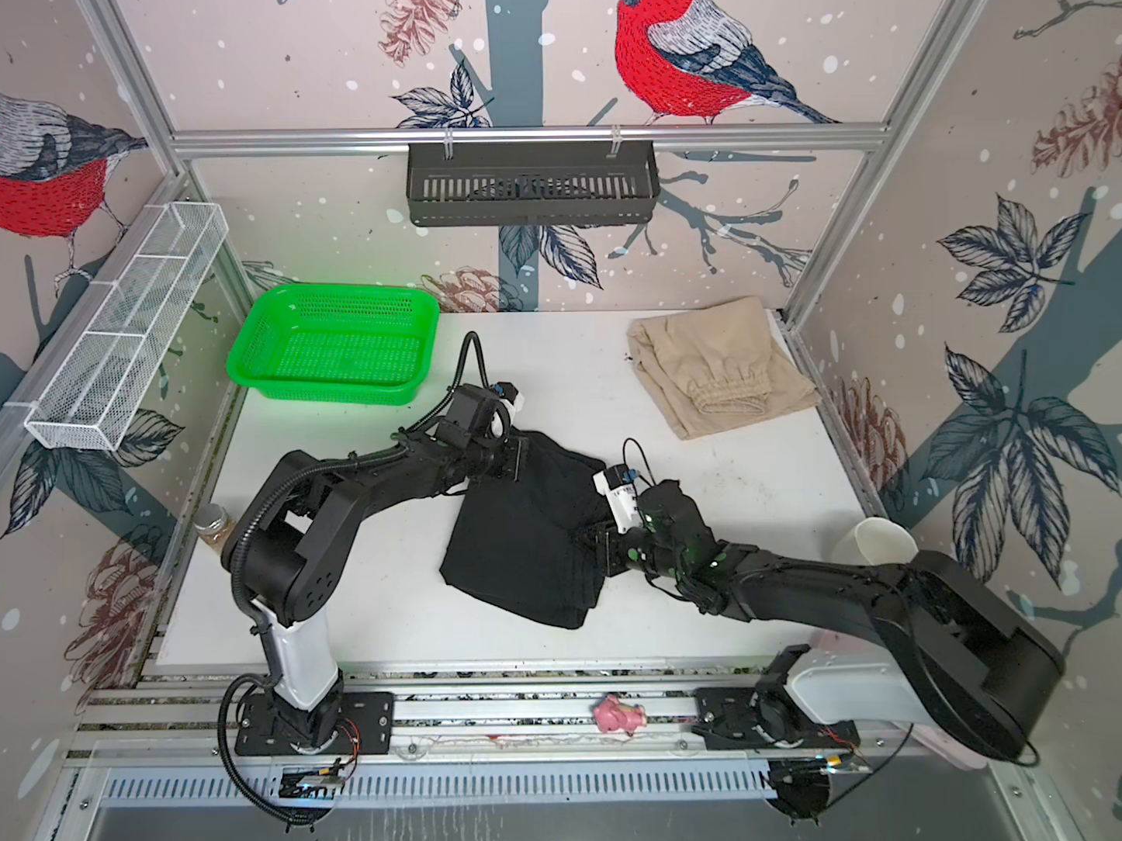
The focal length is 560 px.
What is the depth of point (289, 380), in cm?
113.2
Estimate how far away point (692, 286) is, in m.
1.22
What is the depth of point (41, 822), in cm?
68.8
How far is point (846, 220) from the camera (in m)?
1.05
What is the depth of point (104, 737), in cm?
74.0
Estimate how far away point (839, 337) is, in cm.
111.5
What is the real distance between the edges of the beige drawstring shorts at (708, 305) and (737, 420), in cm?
27.8
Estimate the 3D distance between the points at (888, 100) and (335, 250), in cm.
100.2
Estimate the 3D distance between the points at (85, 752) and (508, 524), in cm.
62.7
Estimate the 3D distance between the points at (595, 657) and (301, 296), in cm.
86.2
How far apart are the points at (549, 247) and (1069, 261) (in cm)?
75.0
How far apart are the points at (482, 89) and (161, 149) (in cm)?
53.6
